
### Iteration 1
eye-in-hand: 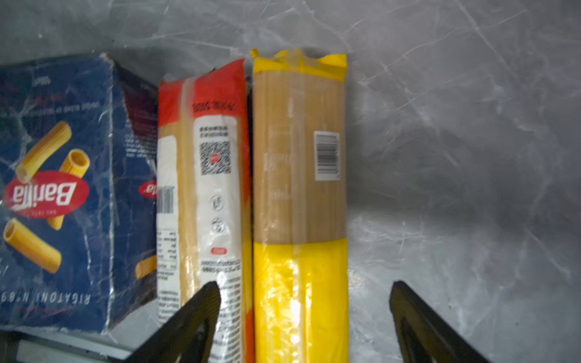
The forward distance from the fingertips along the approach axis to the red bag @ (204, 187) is 0.069 meters.
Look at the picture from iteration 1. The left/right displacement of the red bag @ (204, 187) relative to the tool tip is 0.071 meters left.

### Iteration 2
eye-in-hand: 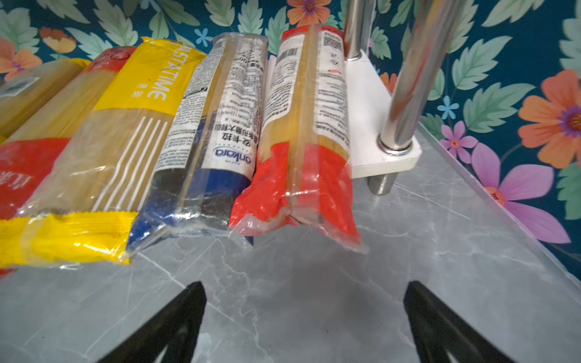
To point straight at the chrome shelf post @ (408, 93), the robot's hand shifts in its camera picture up.
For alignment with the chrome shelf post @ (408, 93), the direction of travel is right.
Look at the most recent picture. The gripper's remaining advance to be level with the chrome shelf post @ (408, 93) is 0.085 meters.
